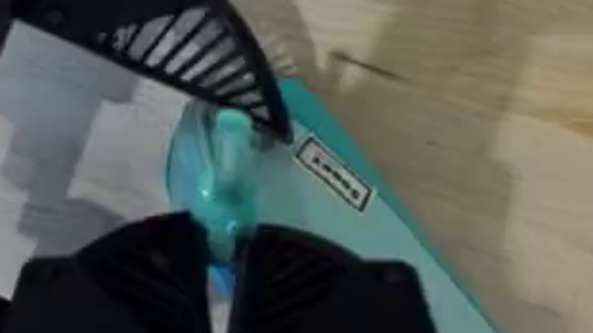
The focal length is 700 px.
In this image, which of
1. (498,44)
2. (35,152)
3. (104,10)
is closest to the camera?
(104,10)

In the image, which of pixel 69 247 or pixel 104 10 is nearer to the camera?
pixel 104 10

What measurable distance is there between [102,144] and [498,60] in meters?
0.180

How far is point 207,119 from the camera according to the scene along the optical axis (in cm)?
27.2

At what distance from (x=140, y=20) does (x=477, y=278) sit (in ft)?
0.643

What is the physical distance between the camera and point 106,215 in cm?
33.0

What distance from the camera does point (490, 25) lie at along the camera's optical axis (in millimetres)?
302

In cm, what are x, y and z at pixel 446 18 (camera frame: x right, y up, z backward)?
(6.2, 6.2, -30.3)

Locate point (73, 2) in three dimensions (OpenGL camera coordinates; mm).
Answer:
(-65, 48, -199)

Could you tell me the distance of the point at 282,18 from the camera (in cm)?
30.7

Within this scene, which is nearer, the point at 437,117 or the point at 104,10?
the point at 104,10

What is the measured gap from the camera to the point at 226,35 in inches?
8.70

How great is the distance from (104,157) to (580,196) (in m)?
0.211

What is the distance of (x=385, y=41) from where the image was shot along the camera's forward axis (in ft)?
1.005

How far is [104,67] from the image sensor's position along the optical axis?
0.317 m

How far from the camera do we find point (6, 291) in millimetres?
341

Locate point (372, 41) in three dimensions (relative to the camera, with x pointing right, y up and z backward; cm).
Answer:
(3.2, 5.4, -30.7)

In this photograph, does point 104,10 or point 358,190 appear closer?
point 104,10

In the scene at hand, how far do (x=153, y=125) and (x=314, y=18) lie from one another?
3.45 inches

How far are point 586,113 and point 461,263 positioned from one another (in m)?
0.081

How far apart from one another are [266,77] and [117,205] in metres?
0.132

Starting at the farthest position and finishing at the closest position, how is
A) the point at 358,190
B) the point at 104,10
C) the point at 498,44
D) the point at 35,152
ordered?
the point at 35,152, the point at 498,44, the point at 358,190, the point at 104,10

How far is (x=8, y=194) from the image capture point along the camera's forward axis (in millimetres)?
332
